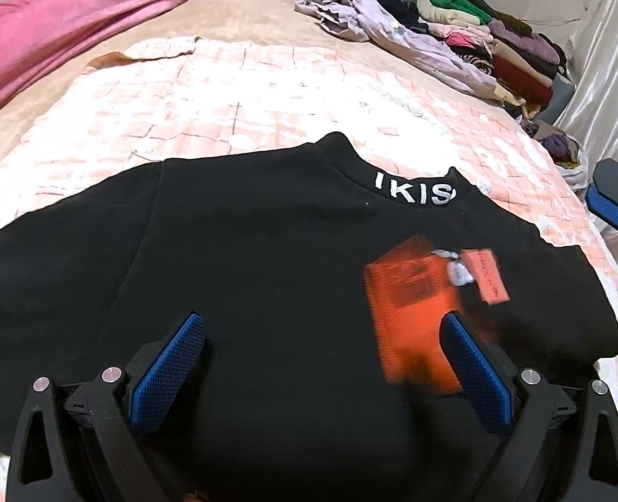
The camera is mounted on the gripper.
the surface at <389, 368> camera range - 136 millimeters
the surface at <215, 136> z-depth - 219 millimeters
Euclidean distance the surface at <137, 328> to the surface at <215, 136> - 168 millimeters
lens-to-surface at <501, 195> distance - 291 millimeters
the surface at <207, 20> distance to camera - 472 millimeters
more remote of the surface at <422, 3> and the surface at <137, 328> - the surface at <422, 3>
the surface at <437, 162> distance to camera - 294 millimeters
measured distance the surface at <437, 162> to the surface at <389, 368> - 248 millimeters
